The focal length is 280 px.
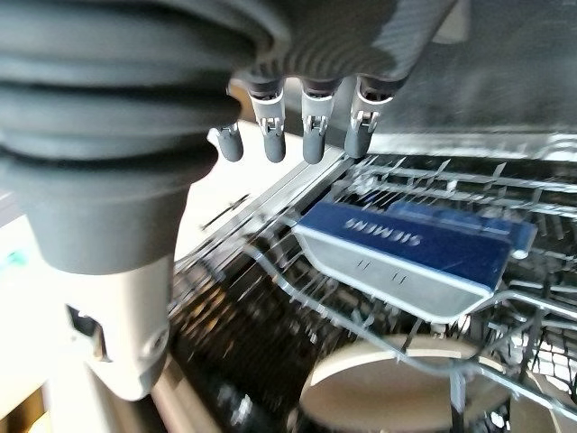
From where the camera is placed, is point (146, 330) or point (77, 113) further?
point (146, 330)

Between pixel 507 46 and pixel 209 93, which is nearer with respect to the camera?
pixel 209 93

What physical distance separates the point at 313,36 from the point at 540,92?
266mm

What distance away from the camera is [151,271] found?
73 millimetres

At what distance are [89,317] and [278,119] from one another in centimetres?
13.0

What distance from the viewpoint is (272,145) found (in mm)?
180

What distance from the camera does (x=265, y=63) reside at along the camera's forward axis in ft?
0.23

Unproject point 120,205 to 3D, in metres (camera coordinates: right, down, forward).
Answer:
(-0.031, -0.005, 0.057)

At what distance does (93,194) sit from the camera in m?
0.05

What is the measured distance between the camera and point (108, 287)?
7.0 centimetres

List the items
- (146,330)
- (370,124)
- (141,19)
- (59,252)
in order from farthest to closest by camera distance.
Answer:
(370,124), (146,330), (59,252), (141,19)

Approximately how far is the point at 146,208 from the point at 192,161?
0.01 m

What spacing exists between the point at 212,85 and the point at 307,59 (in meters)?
0.03

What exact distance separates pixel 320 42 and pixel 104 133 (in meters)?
0.05

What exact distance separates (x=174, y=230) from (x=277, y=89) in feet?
0.30

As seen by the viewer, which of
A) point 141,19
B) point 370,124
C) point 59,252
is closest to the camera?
point 141,19

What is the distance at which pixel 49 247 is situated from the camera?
0.06 meters

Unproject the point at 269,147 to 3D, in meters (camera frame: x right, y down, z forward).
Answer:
(-0.004, -0.053, 0.181)

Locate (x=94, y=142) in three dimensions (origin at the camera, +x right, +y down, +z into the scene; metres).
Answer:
(-0.032, -0.015, 0.050)

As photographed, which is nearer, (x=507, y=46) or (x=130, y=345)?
(x=130, y=345)

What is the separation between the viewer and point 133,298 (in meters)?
0.07

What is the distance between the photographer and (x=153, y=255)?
7.1cm

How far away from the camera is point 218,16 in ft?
0.15
